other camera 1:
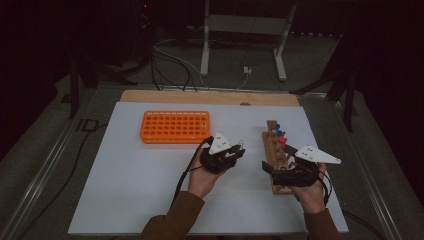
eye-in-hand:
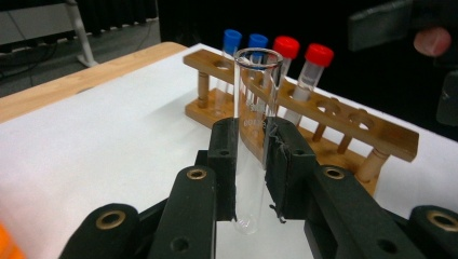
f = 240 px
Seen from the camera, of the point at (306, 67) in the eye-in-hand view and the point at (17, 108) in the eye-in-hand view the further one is the point at (17, 108) in the eye-in-hand view.
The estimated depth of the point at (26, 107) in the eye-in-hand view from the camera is 0.336 m.
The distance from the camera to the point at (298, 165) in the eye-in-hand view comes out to 0.073 m.
